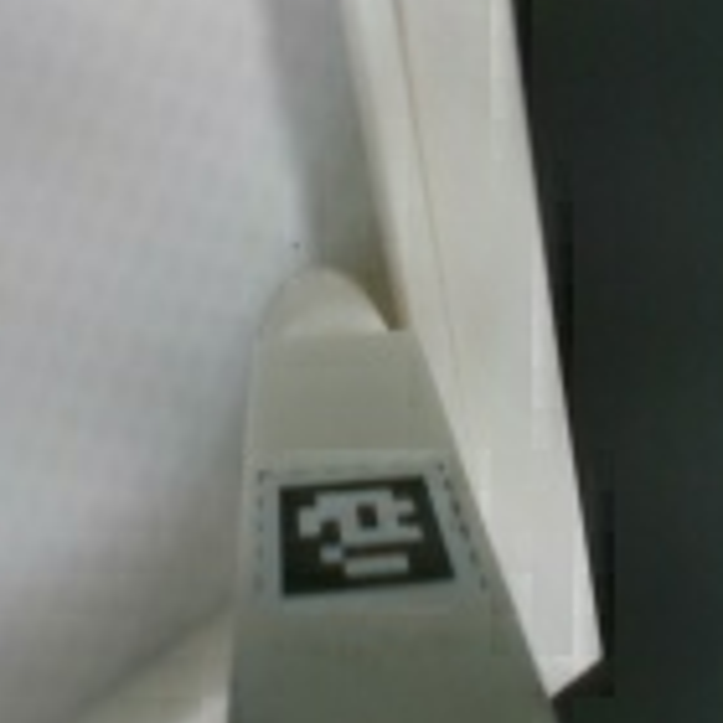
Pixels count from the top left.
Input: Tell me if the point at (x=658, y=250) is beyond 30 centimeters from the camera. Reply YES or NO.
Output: NO.
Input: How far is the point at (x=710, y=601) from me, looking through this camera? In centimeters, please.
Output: 21.6 centimeters from the camera.
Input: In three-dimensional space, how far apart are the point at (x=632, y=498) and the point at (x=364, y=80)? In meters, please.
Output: Just about 0.092 meters.
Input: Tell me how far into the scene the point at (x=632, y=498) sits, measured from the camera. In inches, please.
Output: 8.2 inches or so.
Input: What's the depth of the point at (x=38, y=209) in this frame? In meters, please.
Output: Approximately 0.169 meters.
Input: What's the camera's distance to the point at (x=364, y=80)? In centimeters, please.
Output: The depth is 17.8 centimeters.
